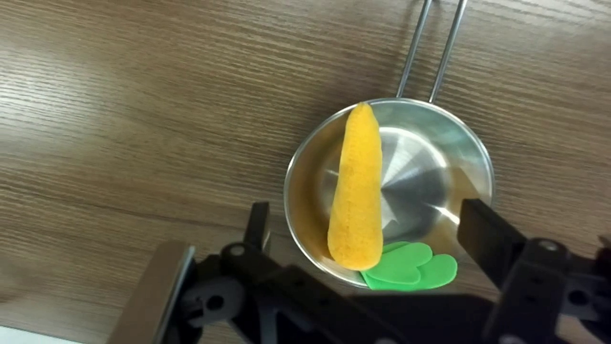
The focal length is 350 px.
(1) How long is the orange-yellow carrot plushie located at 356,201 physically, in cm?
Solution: Looks like 9.5cm.
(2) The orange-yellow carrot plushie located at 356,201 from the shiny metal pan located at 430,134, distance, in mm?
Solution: About 82mm apart.
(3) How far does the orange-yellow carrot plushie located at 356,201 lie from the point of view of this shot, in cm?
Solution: Roughly 19.6cm.
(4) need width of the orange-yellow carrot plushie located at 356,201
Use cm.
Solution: It's about 2.5cm across.
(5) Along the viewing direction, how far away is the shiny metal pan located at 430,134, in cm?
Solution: 23.8cm.
